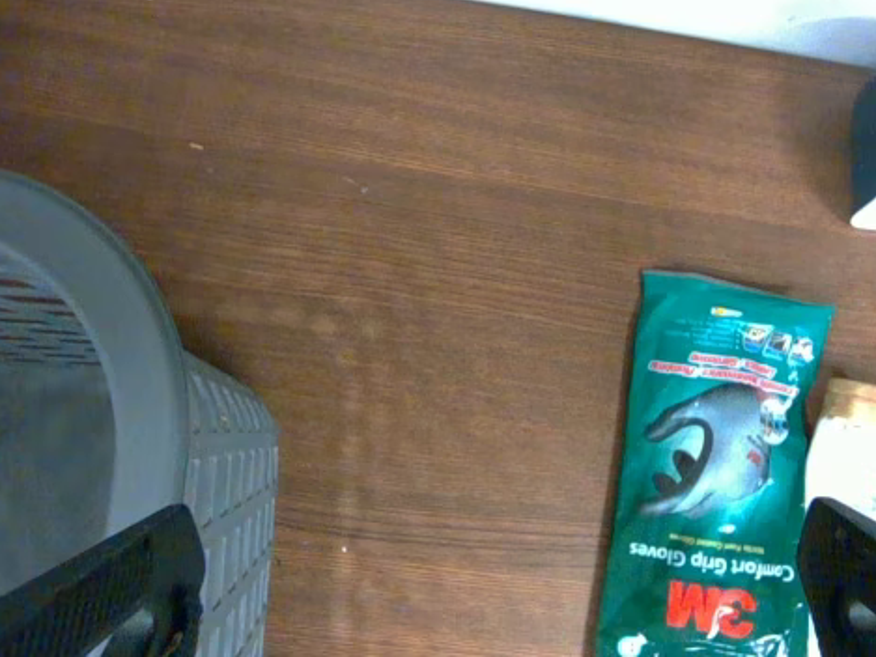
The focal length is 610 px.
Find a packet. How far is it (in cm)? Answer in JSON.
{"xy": [703, 598], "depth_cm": 40.4}
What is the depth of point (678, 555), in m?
0.410
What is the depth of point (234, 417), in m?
0.276
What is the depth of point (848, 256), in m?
0.477
